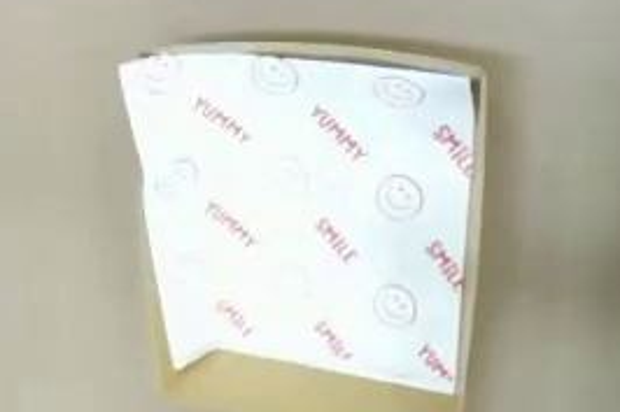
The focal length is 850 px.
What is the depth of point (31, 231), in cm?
36.7
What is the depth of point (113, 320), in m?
0.37
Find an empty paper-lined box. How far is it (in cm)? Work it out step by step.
Position in the image: (308, 243)
Edge pixels: (147, 240), (477, 255)
Span in pixels = √((477 - 147)² + (255 - 240)²) = 330 px
True span ≈ 12.7 cm
Distance from the camera = focal length × true span / span in pixels = 850 × 12.7 / 330 = 32.7 cm
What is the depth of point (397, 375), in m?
0.34
